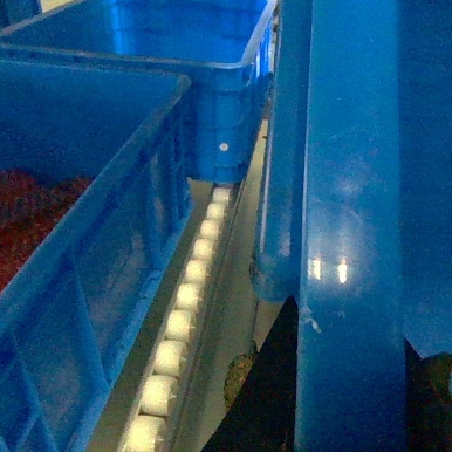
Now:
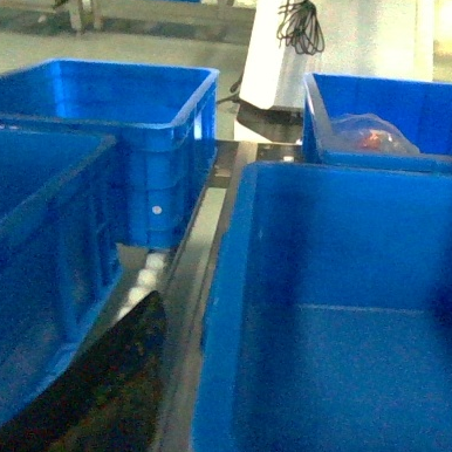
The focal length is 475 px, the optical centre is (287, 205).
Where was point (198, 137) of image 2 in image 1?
[258, 73]
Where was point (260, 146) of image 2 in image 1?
hidden
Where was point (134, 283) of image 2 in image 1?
[204, 216]
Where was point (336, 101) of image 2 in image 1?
hidden
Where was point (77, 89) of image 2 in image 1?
[133, 18]
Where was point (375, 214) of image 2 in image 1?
hidden
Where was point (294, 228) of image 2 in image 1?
hidden
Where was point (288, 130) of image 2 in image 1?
hidden
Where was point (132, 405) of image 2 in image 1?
on the gripper
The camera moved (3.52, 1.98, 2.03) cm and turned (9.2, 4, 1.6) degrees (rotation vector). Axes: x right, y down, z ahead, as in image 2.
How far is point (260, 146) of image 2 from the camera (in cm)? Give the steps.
Same point in image 1: hidden, so can't triangulate
Depth ≈ 92.0 cm
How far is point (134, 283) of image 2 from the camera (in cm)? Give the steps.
Same point in image 1: (204, 216)
Lens distortion: small
With the camera's turn undone = (204, 216) rotated by (-9.2, -4, -1.6) degrees = (169, 297)
Parallax in x = 169 − 134 = 35 px
Pixels from centre = 169 − 287 = -118 px
Depth = (focal length × move right − pixels from centre × move ahead) / parallax = (475 × 3.52 − (-118) × 2.03) / 35 = (1672 − (-239.54)) / 35 = 1911.54 / 35 = 54.6 cm
